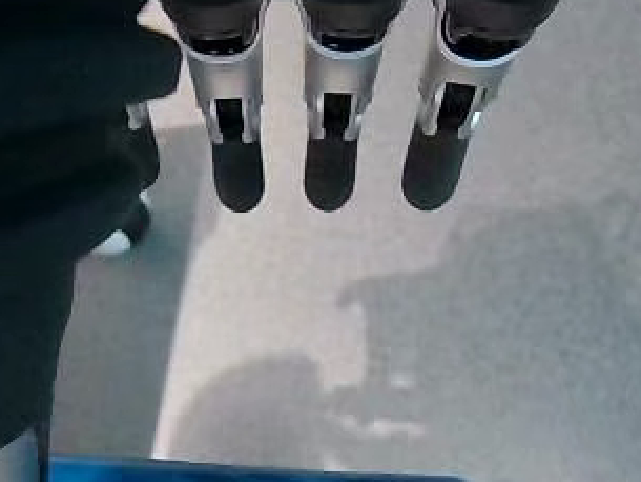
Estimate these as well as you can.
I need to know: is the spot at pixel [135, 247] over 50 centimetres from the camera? yes
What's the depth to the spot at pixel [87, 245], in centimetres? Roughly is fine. 7 centimetres
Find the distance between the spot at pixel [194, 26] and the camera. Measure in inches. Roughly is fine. 5 inches
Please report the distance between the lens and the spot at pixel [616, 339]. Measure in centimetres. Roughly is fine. 47 centimetres
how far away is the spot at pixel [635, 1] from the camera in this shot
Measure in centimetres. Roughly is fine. 61 centimetres
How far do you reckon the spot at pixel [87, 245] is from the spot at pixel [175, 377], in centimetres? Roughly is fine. 49 centimetres
